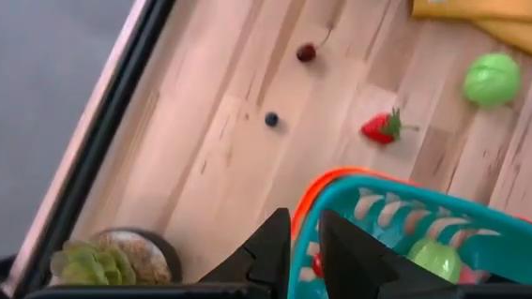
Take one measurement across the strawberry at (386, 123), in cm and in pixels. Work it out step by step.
Actual size ≈ 3.0 cm
Endpoints: (381, 113), (394, 139)
Size in pixels = sqrt((394 - 381)^2 + (139 - 113)^2) = 29 px
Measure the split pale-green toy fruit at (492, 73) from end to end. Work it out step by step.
Actual size ≈ 5.2 cm
Endpoints: (492, 53), (492, 106)
Size in pixels = 106 - 53 = 53 px
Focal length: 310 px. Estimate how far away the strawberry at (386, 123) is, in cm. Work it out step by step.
Depth = focal length * actual size / size in pixels = 310 * 3.0 / 29 = 32.1 cm
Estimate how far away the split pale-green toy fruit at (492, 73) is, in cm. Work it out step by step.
Depth = focal length * actual size / size in pixels = 310 * 5.2 / 53 = 30.4 cm
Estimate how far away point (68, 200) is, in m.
0.325
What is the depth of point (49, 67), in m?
1.198
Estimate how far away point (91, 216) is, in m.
0.330
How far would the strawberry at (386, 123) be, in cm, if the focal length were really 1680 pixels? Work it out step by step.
Depth = focal length * actual size / size in pixels = 1680 * 3.0 / 29 = 173.8 cm
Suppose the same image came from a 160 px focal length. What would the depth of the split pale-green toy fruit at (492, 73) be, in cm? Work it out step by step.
Depth = focal length * actual size / size in pixels = 160 * 5.2 / 53 = 15.7 cm
